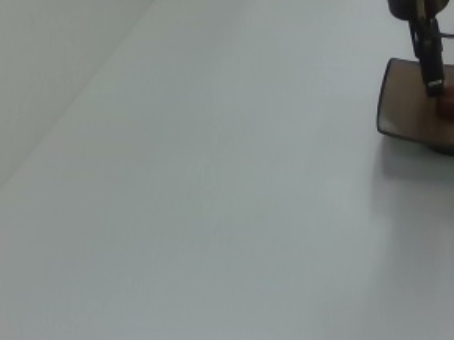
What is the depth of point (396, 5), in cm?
118.7
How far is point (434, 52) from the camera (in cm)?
118.2
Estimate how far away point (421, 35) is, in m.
1.202
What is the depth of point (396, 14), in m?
1.199
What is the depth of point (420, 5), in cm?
117.0
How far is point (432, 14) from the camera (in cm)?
118.1
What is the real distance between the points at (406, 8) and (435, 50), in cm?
6.4
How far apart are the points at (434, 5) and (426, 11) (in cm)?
1.2
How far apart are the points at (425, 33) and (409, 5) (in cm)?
4.5
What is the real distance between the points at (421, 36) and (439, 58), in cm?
3.8
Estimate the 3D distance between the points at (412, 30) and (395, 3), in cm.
5.3
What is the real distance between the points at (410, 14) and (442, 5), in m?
0.039
